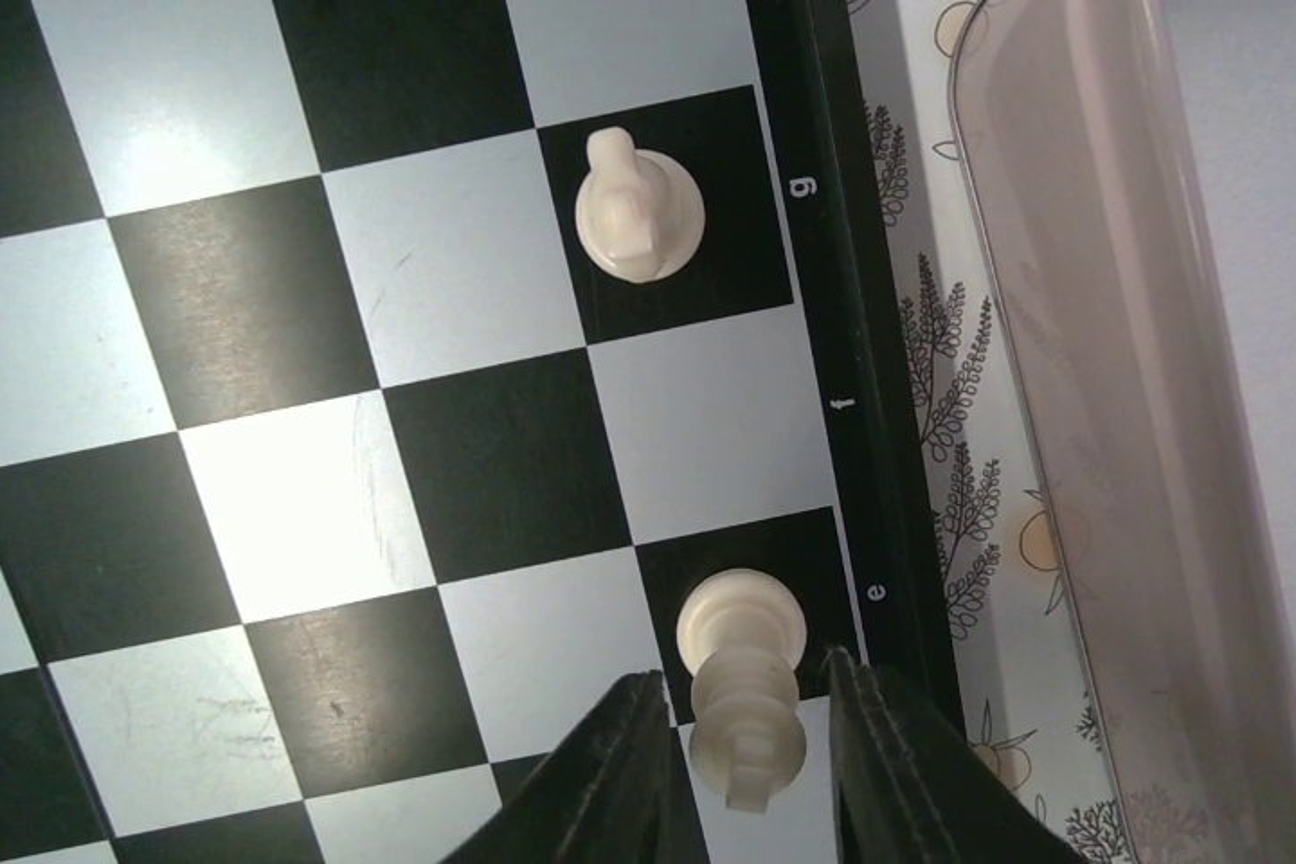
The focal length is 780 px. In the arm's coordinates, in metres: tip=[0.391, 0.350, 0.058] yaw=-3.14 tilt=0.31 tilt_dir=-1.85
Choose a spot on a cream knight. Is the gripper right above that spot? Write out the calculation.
Cream knight: at (638, 209)
Where the gripper would land: (766, 713)
Gap right in the picture ≈ -0.014 m
Gap up in the picture ≈ 0.060 m
Picture right, in the arm's axes = (cos(yaw), sin(yaw)) = (cos(-3.14), sin(-3.14)) = (-1.000, -0.002)
Picture up, in the arm's axes = (-sin(yaw), cos(yaw)) = (0.002, -1.000)
Move = gap right × picture right + gap up × picture up = -0.014 × (-1.000, -0.002) + 0.060 × (0.002, -1.000) = (0.014, -0.060) m
Target = tip + move = (0.391, 0.350) + (0.014, -0.060) = (0.405, 0.290) m
Distance to move = √(0.014² + (-0.060)²) = 0.062 m
Lined up (within 0.02 m)? 0.062 ≥ 0.02, so no
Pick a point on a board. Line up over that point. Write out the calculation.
Board: at (308, 524)
Where the gripper would land: (766, 713)
Gap right in the picture ≈ -0.069 m
Gap up in the picture ≈ 0.018 m
Picture right, in the arm's axes = (cos(yaw), sin(yaw)) = (cos(-3.14), sin(-3.14)) = (-1.000, -0.002)
Picture up, in the arm's axes = (-sin(yaw), cos(yaw)) = (0.002, -1.000)
Move = gap right × picture right + gap up × picture up = -0.069 × (-1.000, -0.002) + 0.018 × (0.002, -1.000) = (0.069, -0.018) m
Target = tip + move = (0.391, 0.350) + (0.069, -0.018) = (0.460, 0.332) m
Distance to move = √(0.069² + (-0.018)²) = 0.071 m
Lined up to begin with (within 0.02 m)? 0.071 ≥ 0.02, so no
